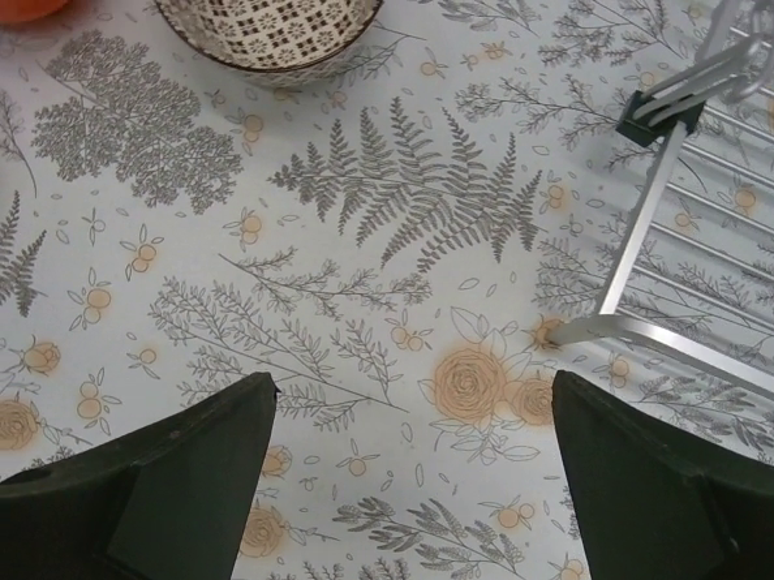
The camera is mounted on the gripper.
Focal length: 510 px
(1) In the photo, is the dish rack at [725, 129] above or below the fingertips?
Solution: above
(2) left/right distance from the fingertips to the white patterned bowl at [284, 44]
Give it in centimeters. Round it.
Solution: left by 8 centimeters
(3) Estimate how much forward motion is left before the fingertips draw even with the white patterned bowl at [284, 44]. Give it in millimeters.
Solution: 225 millimeters
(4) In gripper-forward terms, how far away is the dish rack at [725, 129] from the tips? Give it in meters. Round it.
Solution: 0.21 meters
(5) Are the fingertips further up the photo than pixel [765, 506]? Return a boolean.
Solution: true
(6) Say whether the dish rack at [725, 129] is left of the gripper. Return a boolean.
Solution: false
